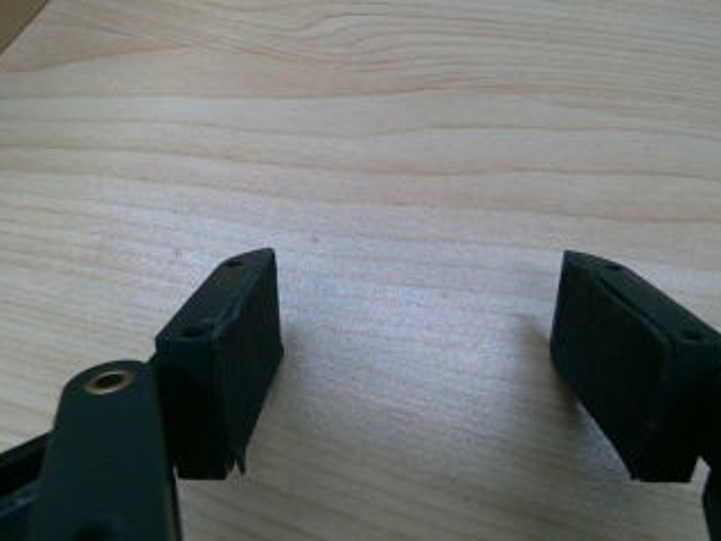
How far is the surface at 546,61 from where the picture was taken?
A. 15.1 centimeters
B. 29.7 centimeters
A

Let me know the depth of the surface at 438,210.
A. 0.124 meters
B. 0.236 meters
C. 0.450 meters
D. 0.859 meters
A

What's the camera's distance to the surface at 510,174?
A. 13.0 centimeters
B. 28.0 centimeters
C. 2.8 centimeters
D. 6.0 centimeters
A

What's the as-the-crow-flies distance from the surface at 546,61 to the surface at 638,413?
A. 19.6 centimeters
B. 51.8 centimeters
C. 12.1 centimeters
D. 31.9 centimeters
C

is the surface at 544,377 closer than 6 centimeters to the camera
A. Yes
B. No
B

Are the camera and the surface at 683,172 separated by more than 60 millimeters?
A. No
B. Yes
B

